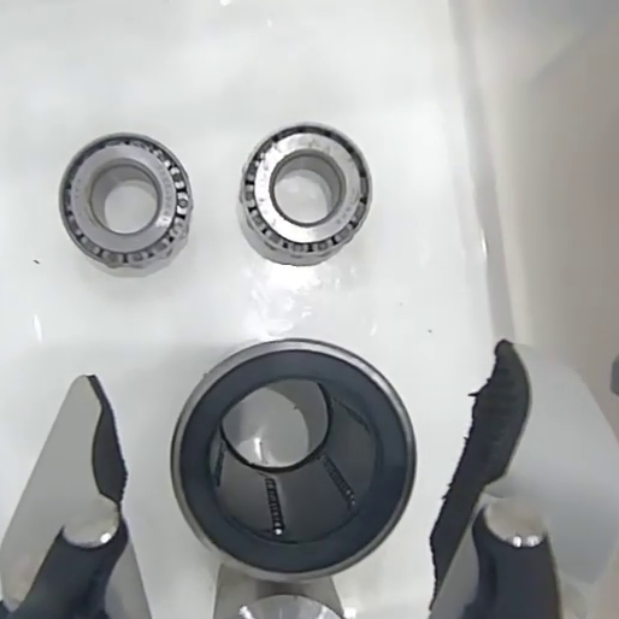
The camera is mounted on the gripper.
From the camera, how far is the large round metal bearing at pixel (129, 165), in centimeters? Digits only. 16.5
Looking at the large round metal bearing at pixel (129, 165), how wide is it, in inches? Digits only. 1.5
